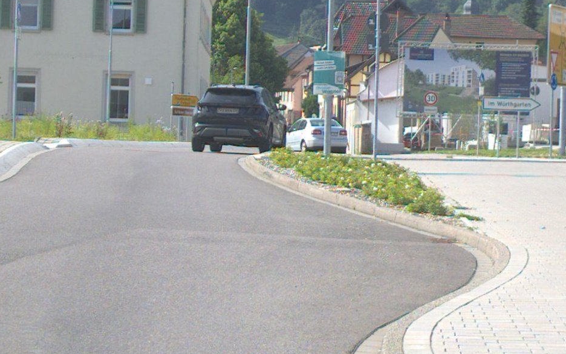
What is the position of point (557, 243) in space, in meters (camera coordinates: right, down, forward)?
(2.68, 0.65, 20.25)

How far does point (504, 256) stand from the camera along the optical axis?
20061mm

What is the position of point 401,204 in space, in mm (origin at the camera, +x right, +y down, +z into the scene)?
(1471, 340, 25672)

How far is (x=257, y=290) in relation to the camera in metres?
15.8

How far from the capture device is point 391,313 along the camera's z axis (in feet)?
48.2

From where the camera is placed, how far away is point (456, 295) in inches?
637

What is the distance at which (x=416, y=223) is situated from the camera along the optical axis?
78.3 feet

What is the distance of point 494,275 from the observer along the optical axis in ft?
59.1

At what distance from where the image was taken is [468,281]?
1743 cm

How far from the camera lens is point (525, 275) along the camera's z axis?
55.0 ft

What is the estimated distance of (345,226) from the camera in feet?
74.5
